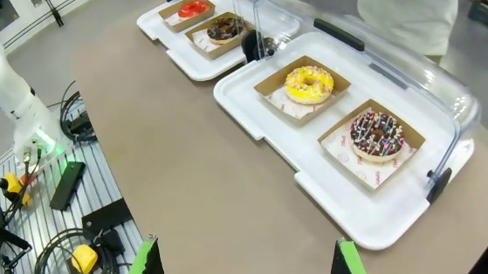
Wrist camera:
Does the yellow donut measure wider than 2 inches across? (Y/N)
Answer:
Y.
distance from camera to the cardboard box at column 372, row 174?
Answer:
About 18.8 inches.
